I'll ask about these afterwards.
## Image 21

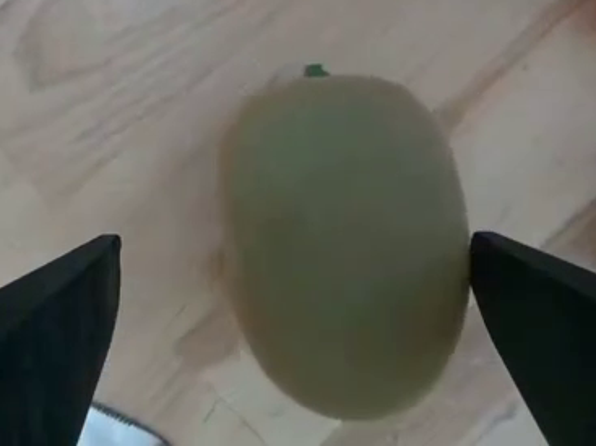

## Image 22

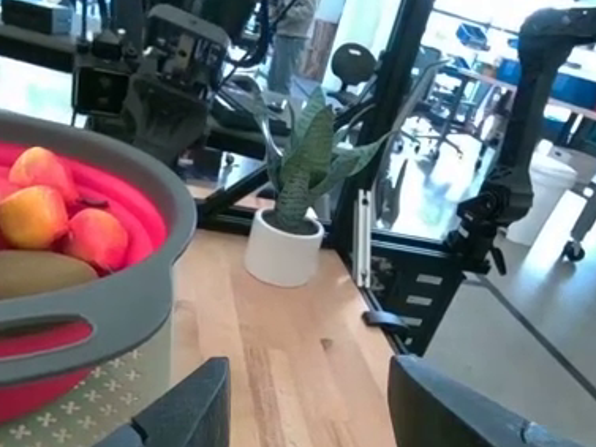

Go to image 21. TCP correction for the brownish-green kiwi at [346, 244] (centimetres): right by 1.1 and up by 0.2
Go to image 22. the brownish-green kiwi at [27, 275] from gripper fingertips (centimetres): 14.3
